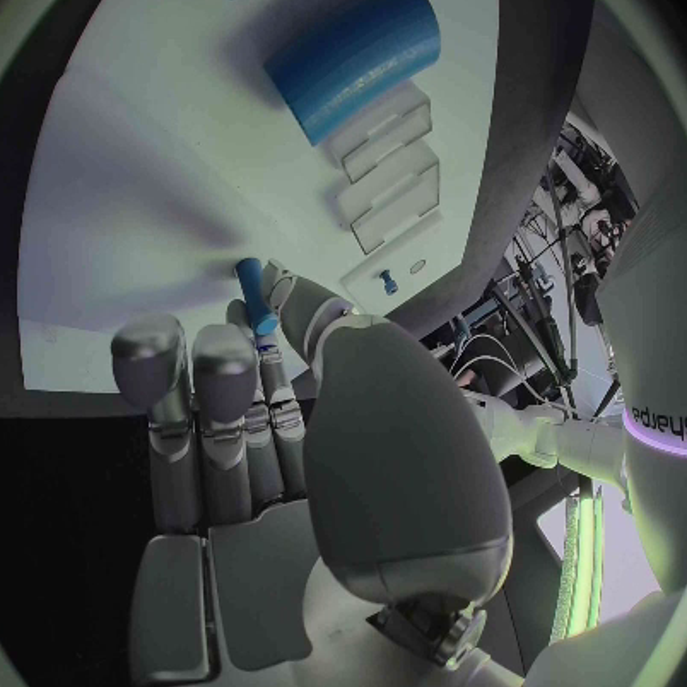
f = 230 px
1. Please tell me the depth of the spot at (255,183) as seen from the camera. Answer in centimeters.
~10.5 cm
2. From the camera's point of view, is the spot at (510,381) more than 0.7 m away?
yes
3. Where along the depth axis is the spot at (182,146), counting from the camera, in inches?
~2.7 in
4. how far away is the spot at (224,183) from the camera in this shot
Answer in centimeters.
~9.5 cm
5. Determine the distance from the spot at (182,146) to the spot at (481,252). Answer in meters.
~0.420 m
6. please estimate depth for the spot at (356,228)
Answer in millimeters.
~143 mm
